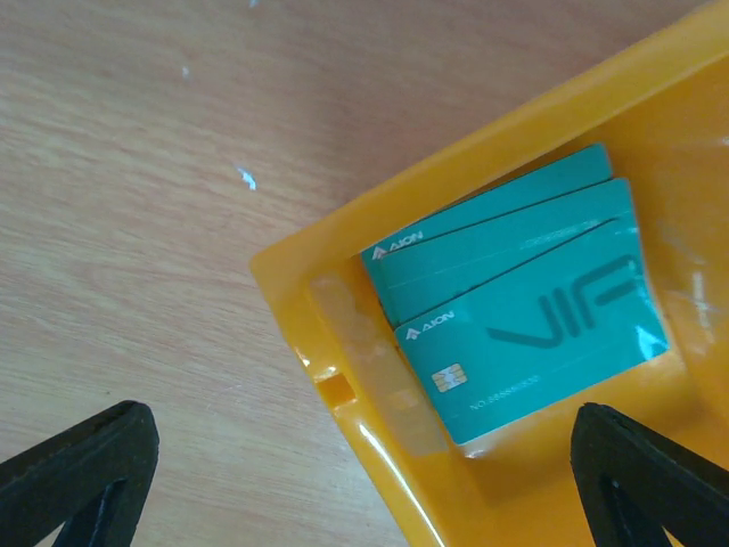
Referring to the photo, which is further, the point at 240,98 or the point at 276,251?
the point at 240,98

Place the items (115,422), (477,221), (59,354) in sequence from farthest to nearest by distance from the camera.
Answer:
(59,354)
(477,221)
(115,422)

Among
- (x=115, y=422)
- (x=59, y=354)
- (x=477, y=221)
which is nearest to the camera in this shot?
(x=115, y=422)

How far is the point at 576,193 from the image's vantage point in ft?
0.476

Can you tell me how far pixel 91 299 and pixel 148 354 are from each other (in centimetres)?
3.2

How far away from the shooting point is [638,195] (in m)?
0.150

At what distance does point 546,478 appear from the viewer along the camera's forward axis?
0.619 ft

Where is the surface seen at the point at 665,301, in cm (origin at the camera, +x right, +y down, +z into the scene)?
(11.3, 1.2, 16.3)

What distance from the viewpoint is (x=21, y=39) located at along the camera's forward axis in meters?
0.156

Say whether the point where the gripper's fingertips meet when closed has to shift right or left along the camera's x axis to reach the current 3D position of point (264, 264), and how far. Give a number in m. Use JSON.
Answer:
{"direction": "left", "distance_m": 0.021}

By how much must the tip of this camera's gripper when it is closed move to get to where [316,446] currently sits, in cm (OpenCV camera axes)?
(-2.0, 4.3, 9.8)

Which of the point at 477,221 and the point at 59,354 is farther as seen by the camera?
the point at 59,354

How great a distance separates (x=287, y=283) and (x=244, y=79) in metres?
0.098

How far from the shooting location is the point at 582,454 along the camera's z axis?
0.090 metres

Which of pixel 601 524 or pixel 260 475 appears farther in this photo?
pixel 260 475

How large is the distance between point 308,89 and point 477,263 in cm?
8.5

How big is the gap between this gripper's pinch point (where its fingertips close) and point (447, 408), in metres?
0.077

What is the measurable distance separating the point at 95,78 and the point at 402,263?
0.421 feet

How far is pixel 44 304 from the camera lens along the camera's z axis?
18.0cm

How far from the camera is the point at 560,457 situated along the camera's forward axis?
0.613 feet

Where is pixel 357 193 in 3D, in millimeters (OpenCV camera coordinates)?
(-1, -29, 166)

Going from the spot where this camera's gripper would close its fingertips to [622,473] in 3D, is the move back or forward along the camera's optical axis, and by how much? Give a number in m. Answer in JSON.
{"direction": "back", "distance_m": 0.019}

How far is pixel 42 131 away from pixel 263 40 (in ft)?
0.293

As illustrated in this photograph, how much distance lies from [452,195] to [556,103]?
0.026m

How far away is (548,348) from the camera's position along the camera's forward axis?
157 millimetres

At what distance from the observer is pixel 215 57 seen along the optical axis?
0.156 metres

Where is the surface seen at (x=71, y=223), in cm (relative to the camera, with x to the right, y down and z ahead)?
(-11.3, -1.8, 17.2)
